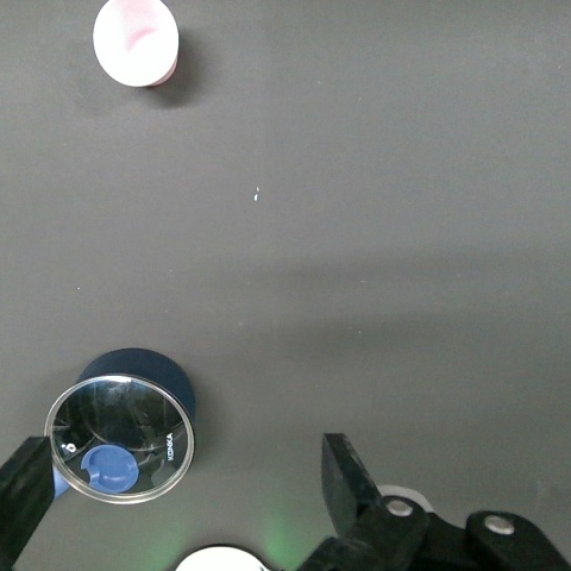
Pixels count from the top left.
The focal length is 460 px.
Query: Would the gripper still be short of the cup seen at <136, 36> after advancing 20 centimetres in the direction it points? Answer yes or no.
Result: yes
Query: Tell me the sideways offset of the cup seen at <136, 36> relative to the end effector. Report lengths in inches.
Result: Roughly 2.8 inches to the left for the cup seen at <136, 36>.
